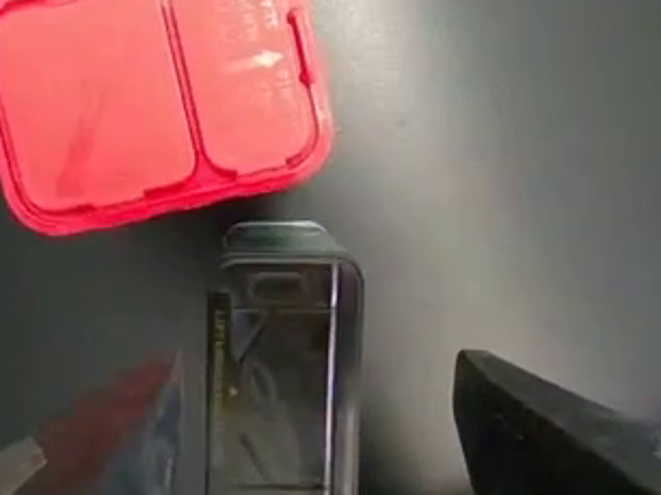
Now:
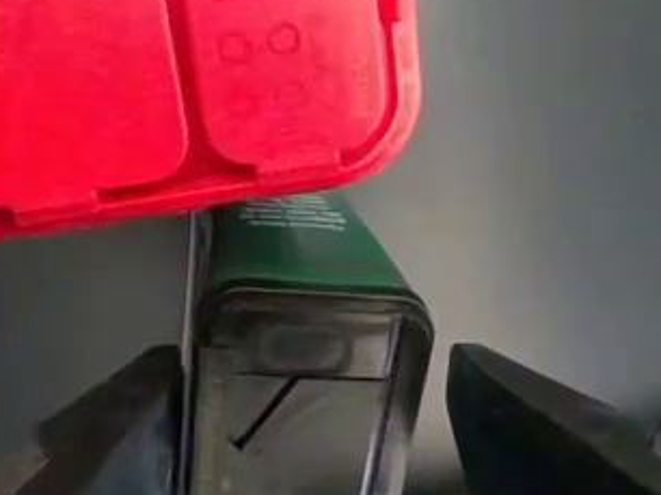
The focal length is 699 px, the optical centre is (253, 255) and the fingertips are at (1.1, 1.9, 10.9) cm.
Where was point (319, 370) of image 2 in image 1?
[290, 304]
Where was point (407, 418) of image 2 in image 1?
[356, 347]
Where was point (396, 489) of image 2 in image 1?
[356, 408]
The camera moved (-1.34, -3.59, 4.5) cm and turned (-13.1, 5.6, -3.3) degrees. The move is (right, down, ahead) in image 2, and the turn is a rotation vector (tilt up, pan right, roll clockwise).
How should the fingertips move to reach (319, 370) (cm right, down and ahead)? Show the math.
In image 1: (290, 304)
Lens distortion: small
With the camera's turn undone = (290, 304) rotated by (13.1, -5.6, 3.3) degrees = (223, 143)
Disparity in y = 143 − 370 = -227 px
Pixels from centre = 143 − 255 = -112 px
Depth = (focal length × move down − pixels from centre × move ahead) / disparity = (699 × (-3.59) − (-112) × 4.5) / (-227) = (-2509.41 − (-504)) / (-227) = -2005.41 / (-227) = 8.8 cm
Right of the camera = (x − centre x) × depth / focal length = (319 − 253) × 8.8 / 699 = 0.8 cm
Down from the camera = (y − centre y) × depth / focal length = (370 − 255) × 8.8 / 699 = 1.4 cm
From the fingertips = (right, down, depth) − fingertips = (0.8, 1.4, 8.8) − (1.1, 1.9, 10.9) = (-0.3, -0.5, -2.1) cm
Between the fingers? maybe
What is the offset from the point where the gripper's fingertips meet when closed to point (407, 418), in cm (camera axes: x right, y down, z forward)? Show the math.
In image 1: (356, 347)
Lens distortion: small
With the camera's turn undone = (356, 347) rotated by (13.1, -5.6, 3.3) degrees = (286, 190)
Disparity in y = 190 − 418 = -228 px
Pixels from centre = 190 − 255 = -65 px
Depth = (focal length × move down − pixels from centre × move ahead) / disparity = (699 × (-3.59) − (-65) × 4.5) / (-228) = (-2509.41 − (-292.5)) / (-228) = -2216.91 / (-228) = 9.7 cm
Right of the camera = (x − centre x) × depth / focal length = (407 − 253) × 9.7 / 699 = 2.1 cm
Down from the camera = (y − centre y) × depth / focal length = (418 − 255) × 9.7 / 699 = 2.3 cm
From the fingertips = (right, down, depth) − fingertips = (2.1, 2.3, 9.7) − (1.1, 1.9, 10.9) = (1.0, 0.4, -1.2) cm
Between the fingers? yes
